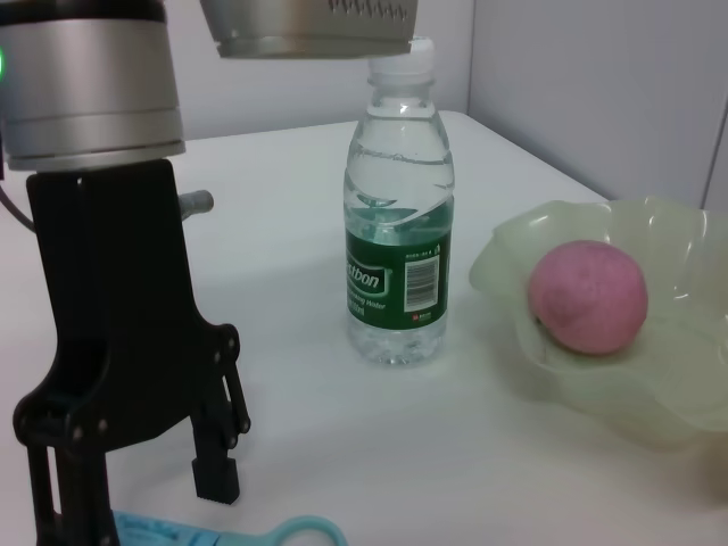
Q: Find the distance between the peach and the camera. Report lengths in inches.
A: 14.9
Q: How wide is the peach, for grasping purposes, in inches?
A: 2.5
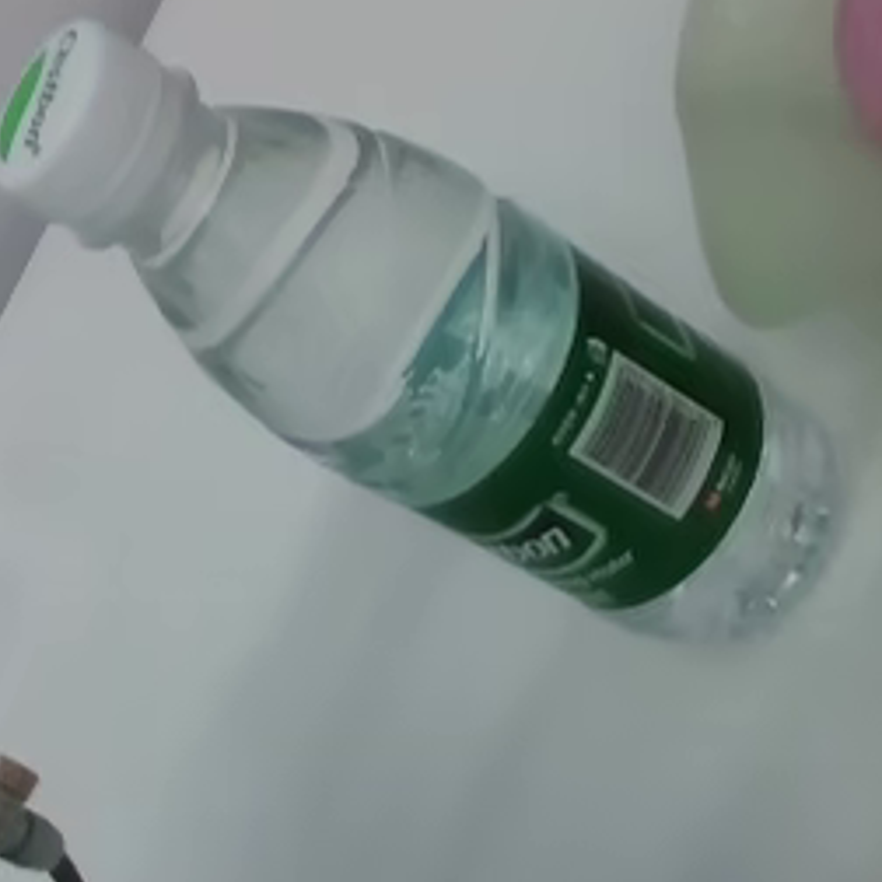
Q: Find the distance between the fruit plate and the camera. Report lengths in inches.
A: 15.3
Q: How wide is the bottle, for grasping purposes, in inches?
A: 2.3
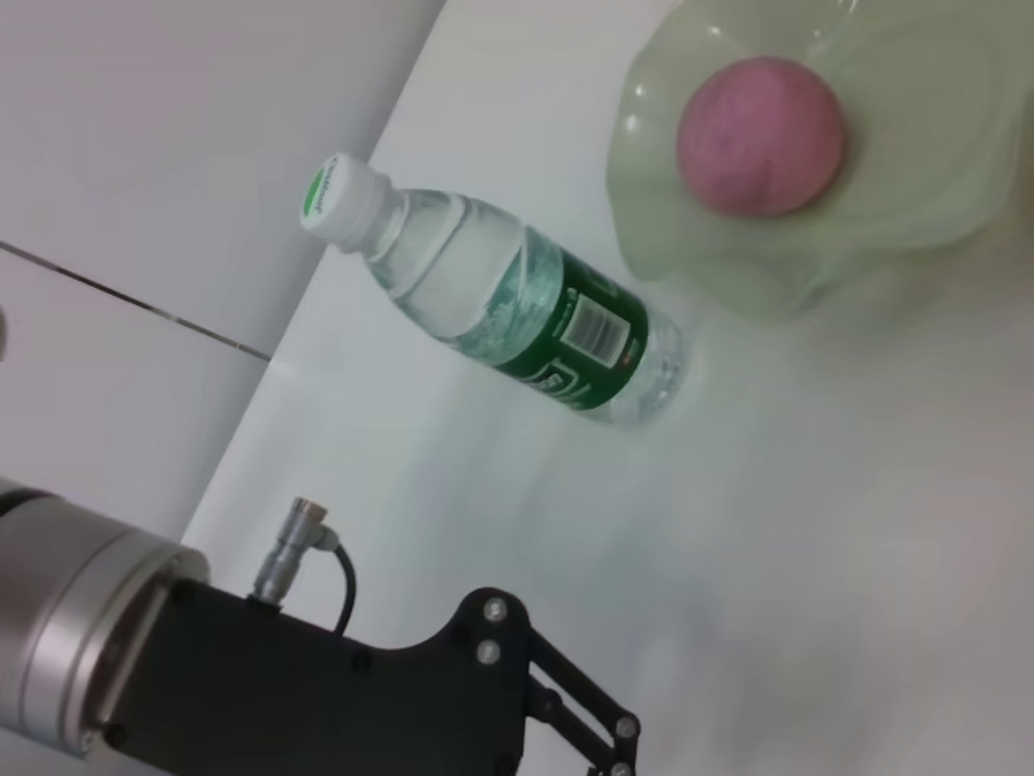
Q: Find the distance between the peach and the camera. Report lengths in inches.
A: 15.1
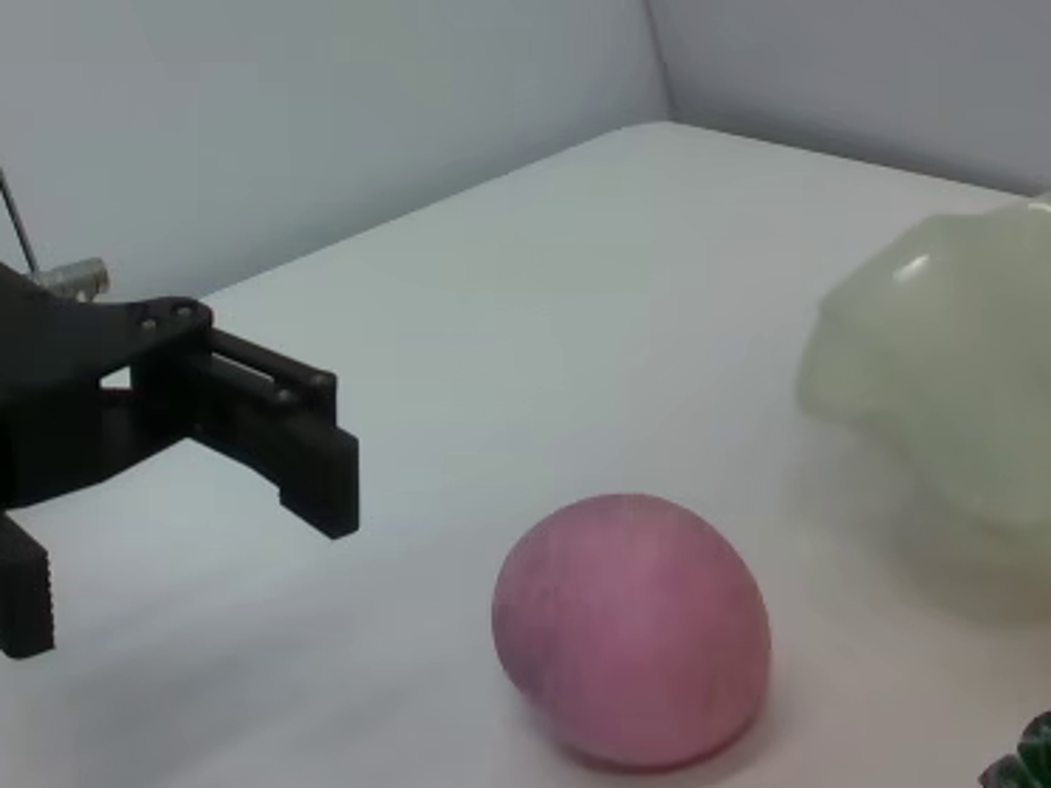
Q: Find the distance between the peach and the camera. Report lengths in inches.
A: 15.8
